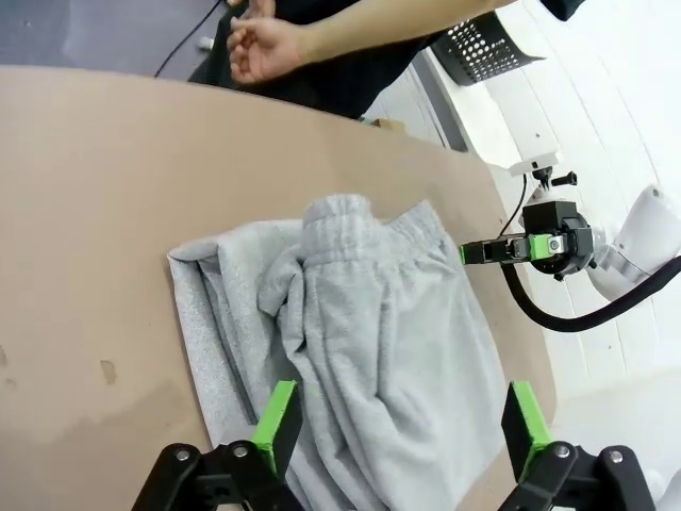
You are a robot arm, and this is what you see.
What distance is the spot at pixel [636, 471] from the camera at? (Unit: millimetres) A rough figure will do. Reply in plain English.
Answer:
It's about 67mm away.
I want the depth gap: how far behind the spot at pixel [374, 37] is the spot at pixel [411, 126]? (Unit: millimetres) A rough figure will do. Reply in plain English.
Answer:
It's 1466mm farther away.
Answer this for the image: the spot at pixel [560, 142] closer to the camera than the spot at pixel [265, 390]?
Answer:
nope
